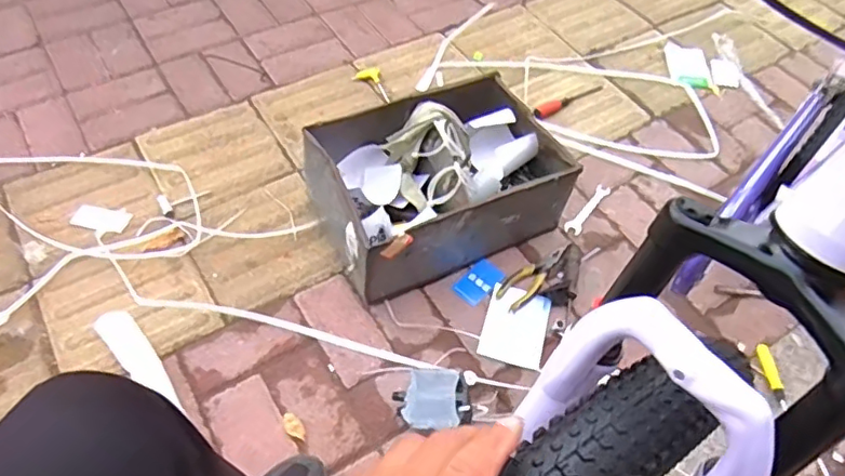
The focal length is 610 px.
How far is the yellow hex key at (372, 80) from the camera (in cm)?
134.9
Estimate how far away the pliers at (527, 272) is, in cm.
107.3
